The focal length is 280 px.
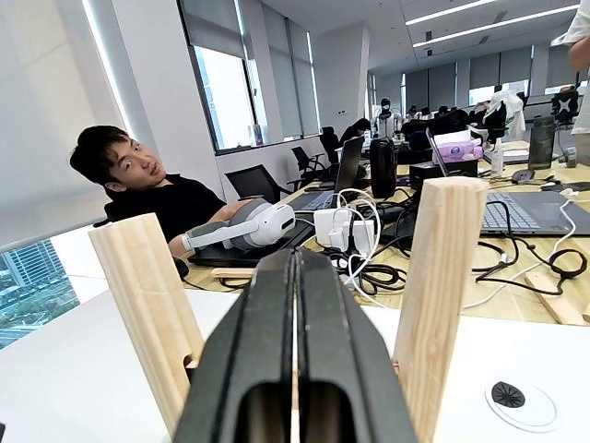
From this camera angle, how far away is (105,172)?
0.813 metres

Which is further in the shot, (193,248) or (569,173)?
(569,173)

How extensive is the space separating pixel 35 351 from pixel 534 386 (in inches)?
26.91

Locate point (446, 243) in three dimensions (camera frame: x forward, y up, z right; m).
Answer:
(0.112, -0.002, 0.060)

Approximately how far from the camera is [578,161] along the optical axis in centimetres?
101.2

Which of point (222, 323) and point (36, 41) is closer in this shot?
point (222, 323)

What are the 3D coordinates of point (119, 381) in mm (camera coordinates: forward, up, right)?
(365, -188, -228)

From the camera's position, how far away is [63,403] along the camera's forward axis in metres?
0.344

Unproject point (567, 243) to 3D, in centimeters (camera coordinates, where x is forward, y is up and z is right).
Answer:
(50.9, -1.1, 49.9)

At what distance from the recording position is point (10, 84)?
1.126 meters

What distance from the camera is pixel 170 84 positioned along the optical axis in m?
1.520

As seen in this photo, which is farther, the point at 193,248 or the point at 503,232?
the point at 193,248

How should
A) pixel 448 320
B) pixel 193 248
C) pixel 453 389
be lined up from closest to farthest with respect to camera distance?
pixel 448 320 < pixel 453 389 < pixel 193 248

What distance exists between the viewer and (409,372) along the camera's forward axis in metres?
0.126

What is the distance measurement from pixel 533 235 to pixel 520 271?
0.558 ft

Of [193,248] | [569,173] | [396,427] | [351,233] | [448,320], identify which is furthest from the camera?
[569,173]

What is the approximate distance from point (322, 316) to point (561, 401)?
1.050 feet

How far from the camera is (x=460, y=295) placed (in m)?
0.115

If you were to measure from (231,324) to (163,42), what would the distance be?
1.887 metres

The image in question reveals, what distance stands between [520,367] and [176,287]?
1.110 feet

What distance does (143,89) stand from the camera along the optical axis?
1.380 m

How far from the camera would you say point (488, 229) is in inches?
23.38

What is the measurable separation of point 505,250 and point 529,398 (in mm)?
345
